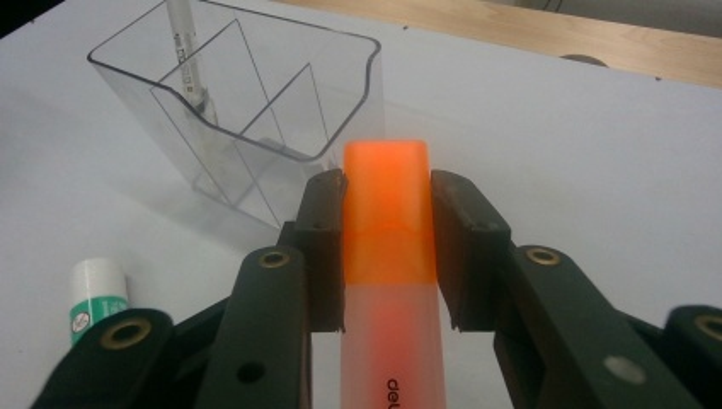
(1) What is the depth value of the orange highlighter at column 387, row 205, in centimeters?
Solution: about 9.6cm
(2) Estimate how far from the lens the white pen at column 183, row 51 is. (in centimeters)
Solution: about 20.0cm
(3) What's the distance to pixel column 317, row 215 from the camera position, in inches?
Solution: about 3.3in
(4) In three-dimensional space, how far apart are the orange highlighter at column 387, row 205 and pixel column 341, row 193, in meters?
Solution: about 0.012m
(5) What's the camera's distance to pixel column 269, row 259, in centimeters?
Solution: about 7.4cm
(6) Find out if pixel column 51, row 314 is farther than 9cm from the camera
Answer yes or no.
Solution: yes
